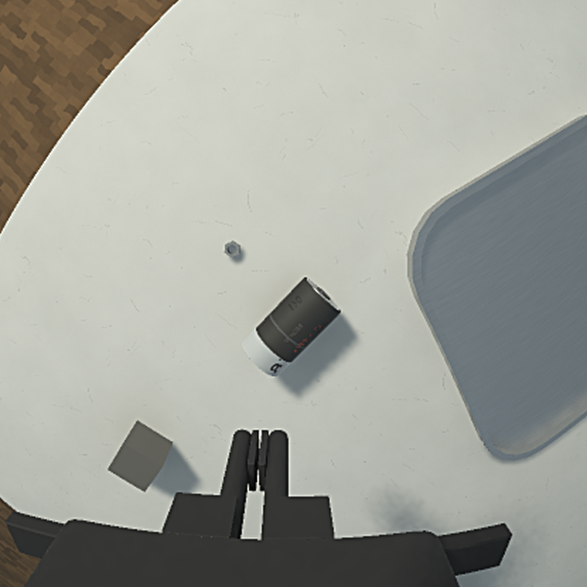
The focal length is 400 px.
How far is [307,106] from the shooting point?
0.248 metres

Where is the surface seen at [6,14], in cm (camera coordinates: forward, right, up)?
(84.8, -93.1, 90.5)

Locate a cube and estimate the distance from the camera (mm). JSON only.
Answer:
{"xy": [140, 456], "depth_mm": 266}

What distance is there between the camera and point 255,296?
0.276 m

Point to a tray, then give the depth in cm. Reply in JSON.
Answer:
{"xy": [546, 282], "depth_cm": 27.8}

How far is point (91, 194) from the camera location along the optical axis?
0.256m

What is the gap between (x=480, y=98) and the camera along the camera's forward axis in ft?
0.814

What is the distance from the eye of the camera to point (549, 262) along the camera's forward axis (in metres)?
0.274

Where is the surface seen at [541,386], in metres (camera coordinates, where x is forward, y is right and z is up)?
(0.299, 0.215, -0.082)

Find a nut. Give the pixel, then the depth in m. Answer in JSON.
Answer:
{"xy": [228, 252], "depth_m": 0.264}

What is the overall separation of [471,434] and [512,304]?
0.117 meters

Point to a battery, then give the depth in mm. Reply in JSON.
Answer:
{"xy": [290, 327], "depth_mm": 248}

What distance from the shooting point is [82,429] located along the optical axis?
11.73 inches

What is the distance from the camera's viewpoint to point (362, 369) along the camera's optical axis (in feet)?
0.956

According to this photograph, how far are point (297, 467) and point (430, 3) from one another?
37.6cm

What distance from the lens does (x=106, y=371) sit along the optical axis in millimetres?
286

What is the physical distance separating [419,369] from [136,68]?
0.993ft
